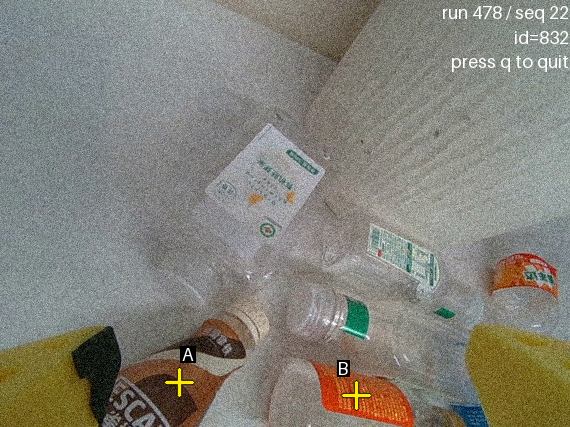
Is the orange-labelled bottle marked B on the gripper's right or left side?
Right
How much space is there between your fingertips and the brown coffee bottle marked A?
12cm
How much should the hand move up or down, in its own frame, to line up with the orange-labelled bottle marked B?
Down: 12cm
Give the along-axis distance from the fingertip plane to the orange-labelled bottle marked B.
7cm
